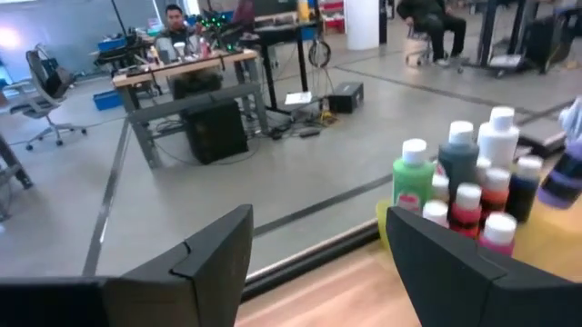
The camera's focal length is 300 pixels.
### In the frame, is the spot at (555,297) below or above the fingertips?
below

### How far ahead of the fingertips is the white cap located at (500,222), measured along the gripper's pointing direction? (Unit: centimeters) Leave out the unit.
18.1

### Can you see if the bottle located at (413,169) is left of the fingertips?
no

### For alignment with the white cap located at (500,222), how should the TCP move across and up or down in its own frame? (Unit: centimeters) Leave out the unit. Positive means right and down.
21.4, 11.1

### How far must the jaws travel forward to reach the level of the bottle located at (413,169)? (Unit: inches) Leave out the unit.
9.4

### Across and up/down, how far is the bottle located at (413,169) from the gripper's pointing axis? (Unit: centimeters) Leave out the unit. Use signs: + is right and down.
13.4, 7.0

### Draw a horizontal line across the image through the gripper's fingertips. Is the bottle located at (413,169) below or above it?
above

